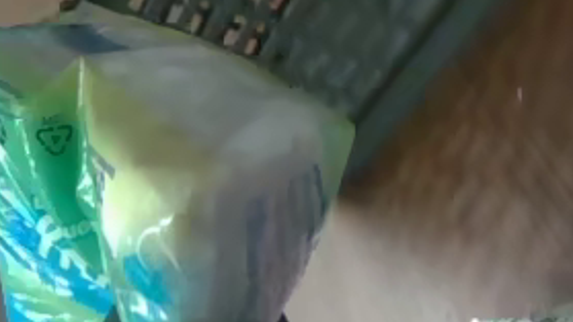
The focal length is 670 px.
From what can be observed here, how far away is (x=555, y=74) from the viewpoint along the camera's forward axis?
422 millimetres

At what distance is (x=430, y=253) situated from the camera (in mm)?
474

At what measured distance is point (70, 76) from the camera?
86 mm

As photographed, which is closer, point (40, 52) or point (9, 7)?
point (40, 52)

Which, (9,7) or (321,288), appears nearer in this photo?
(321,288)

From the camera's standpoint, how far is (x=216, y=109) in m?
0.085

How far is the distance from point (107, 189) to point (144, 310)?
0.047 feet

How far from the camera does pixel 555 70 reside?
423mm

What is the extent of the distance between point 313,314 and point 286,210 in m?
0.519

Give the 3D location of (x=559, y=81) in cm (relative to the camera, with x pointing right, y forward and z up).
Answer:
(15.9, 41.8, 4.9)

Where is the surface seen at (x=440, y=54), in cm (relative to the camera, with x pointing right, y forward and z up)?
(11.5, 52.5, 8.2)

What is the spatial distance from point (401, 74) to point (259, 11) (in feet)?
0.427

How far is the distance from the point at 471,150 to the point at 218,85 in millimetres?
401

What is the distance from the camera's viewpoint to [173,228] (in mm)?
73

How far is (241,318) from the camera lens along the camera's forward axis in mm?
78

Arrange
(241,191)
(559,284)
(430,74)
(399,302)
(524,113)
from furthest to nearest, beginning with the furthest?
(430,74)
(399,302)
(524,113)
(559,284)
(241,191)

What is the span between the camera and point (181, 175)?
7.5cm

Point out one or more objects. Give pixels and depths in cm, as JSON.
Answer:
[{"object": "green packet", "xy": [150, 199], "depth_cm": 7.5}]
